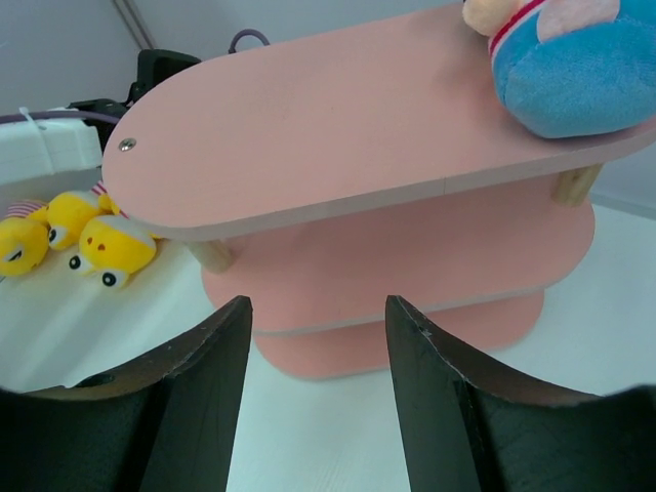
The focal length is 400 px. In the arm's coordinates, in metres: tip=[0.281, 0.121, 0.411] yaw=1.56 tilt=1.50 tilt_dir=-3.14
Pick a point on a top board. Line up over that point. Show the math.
Top board: pixel (374, 115)
Where the gripper would land: (372, 461)
Offset right in the image: about 0.029 m
Offset up in the image: about 0.150 m
Image right, in the arm's axes = (cos(yaw), sin(yaw)) = (cos(1.56), sin(1.56)) = (0.011, 1.000)
Image up, in the arm's axes = (-sin(yaw), cos(yaw)) = (-1.000, 0.011)
Move = offset right * image right + offset up * image up = 0.029 * (0.011, 1.000) + 0.150 * (-1.000, 0.011) = (-0.150, 0.031) m
Target = tip + move = (0.281, 0.121) + (-0.150, 0.031) = (0.131, 0.152) m
Distance to move = sqrt((-0.150)^2 + 0.031^2) = 0.153 m
Lined up before the move (within 0.02 m)? 0.153 >= 0.02, so no
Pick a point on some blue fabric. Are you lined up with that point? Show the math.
Blue fabric: pixel (586, 82)
Where the gripper would land: (372, 461)
Offset right in the image: about 0.124 m
Offset up in the image: about 0.095 m
Image right, in the arm's axes = (cos(yaw), sin(yaw)) = (cos(1.56), sin(1.56)) = (0.011, 1.000)
Image up, in the arm's axes = (-sin(yaw), cos(yaw)) = (-1.000, 0.011)
Move = offset right * image right + offset up * image up = 0.124 * (0.011, 1.000) + 0.095 * (-1.000, 0.011) = (-0.094, 0.125) m
Target = tip + move = (0.281, 0.121) + (-0.094, 0.125) = (0.187, 0.246) m
Distance to move = sqrt((-0.094)^2 + 0.125^2) = 0.156 m
Lined up (within 0.02 m)? 0.156 >= 0.02, so no
